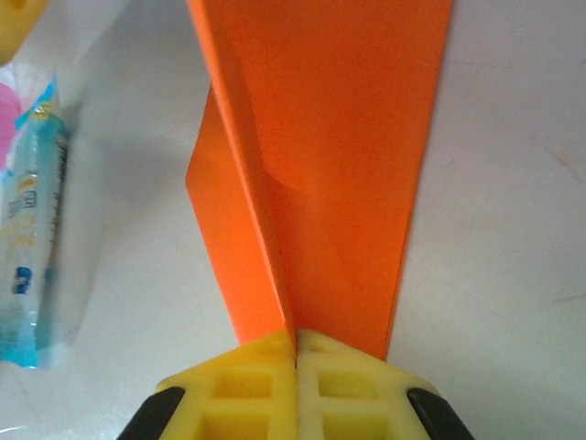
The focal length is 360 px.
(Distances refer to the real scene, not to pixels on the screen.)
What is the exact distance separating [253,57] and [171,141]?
0.056 metres

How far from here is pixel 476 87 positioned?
8.9 centimetres

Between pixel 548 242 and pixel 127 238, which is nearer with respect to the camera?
pixel 548 242

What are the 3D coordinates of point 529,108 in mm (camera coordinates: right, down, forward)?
(55, -25, 82)

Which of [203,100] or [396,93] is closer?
[396,93]

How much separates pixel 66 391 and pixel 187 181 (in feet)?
0.413

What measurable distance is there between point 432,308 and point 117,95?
0.203m

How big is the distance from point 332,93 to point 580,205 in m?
0.072

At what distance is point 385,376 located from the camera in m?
0.068

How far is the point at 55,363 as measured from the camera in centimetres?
19.0

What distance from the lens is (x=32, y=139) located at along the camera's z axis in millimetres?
220

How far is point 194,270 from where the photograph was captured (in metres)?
0.139

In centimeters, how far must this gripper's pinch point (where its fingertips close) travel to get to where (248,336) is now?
2.8

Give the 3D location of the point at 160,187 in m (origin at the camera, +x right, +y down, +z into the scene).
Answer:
(-0.059, -0.015, 0.163)

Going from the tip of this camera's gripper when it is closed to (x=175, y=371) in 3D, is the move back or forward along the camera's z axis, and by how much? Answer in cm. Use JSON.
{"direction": "forward", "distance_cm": 4.0}

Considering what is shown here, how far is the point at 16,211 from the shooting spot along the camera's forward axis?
0.716 ft

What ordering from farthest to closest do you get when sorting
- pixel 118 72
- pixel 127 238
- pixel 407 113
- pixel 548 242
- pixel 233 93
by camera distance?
pixel 118 72 > pixel 127 238 > pixel 233 93 > pixel 407 113 > pixel 548 242

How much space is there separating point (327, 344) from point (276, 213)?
49 millimetres

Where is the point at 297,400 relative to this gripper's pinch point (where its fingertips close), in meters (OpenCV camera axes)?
(0.000, -0.003, -0.034)

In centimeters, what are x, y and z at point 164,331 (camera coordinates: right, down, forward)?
(-5.0, 4.4, 14.2)

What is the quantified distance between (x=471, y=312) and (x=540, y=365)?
0.051 feet

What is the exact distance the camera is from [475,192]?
0.085 metres

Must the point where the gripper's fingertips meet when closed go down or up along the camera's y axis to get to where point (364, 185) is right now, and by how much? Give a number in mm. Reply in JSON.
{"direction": "up", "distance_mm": 43}

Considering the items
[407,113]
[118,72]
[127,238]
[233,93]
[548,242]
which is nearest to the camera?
[548,242]

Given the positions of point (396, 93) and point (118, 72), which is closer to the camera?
point (396, 93)

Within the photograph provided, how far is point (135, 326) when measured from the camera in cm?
15.4

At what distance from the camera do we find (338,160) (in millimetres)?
108
